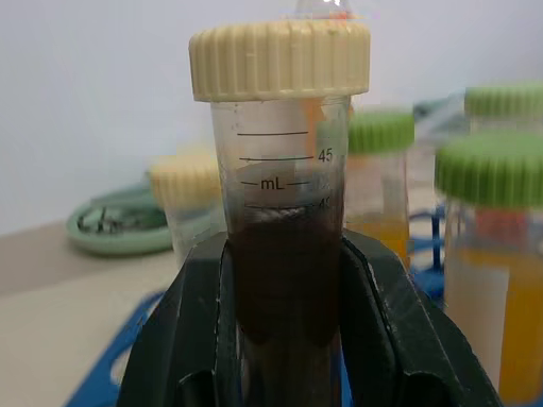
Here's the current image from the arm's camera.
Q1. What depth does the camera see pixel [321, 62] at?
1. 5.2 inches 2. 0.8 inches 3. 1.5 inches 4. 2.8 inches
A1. 4. 2.8 inches

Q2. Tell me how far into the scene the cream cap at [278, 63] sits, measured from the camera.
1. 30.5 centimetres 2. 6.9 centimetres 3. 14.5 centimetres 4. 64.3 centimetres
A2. 2. 6.9 centimetres

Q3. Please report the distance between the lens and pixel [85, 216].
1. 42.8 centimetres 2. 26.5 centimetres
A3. 1. 42.8 centimetres

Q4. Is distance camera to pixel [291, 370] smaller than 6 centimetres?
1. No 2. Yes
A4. 1. No

